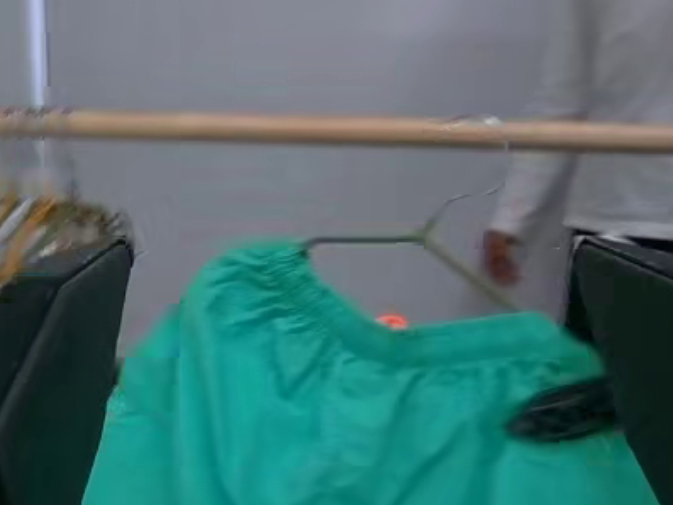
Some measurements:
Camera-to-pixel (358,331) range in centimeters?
About 41.7 cm.
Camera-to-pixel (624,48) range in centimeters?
About 94.1 cm.
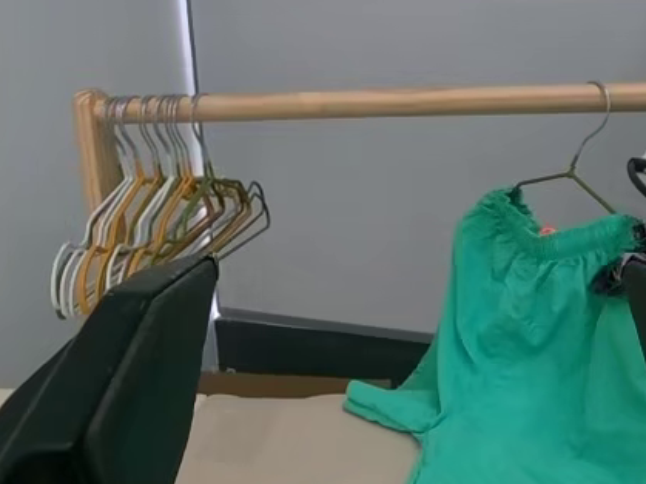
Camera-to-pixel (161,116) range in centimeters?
About 61.3 cm.
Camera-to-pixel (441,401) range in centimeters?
About 55.7 cm.
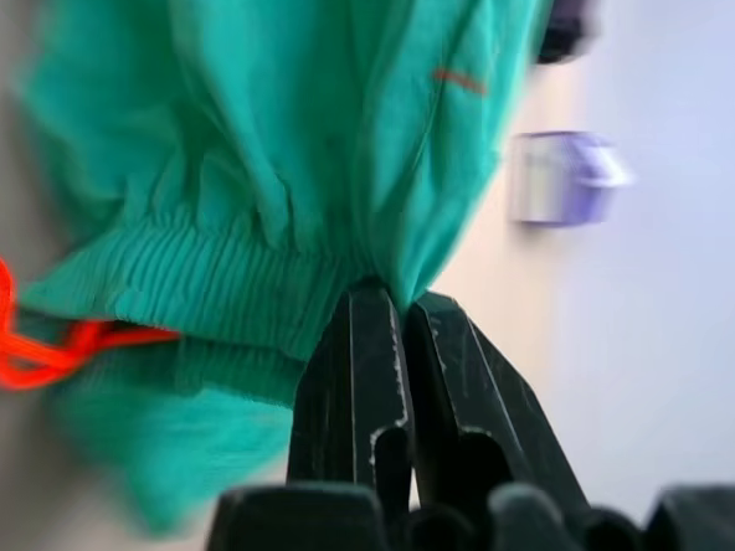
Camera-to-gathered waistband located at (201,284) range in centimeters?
About 10.8 cm.
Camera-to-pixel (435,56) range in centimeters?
About 7.9 cm.
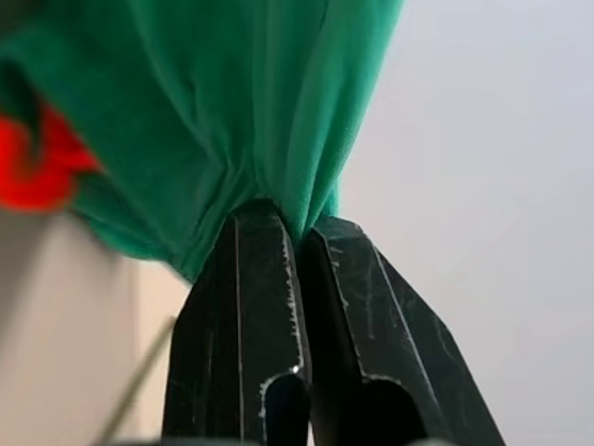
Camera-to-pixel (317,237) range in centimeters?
About 7.8 cm.
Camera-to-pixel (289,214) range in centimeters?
About 8.3 cm.
